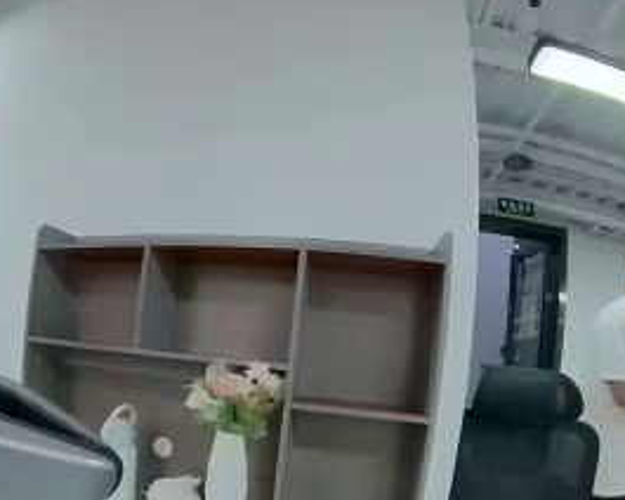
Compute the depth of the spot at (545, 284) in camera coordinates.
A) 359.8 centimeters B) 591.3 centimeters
A
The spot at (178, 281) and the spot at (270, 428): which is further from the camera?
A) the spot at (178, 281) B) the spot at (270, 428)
A
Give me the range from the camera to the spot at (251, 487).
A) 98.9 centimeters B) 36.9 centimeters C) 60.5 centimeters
C
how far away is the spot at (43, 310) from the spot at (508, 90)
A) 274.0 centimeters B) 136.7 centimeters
A
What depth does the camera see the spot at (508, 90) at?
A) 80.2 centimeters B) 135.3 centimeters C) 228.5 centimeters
C
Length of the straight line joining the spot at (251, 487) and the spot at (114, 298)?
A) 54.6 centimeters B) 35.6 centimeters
A
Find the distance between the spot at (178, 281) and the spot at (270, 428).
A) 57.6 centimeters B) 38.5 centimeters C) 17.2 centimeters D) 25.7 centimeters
B
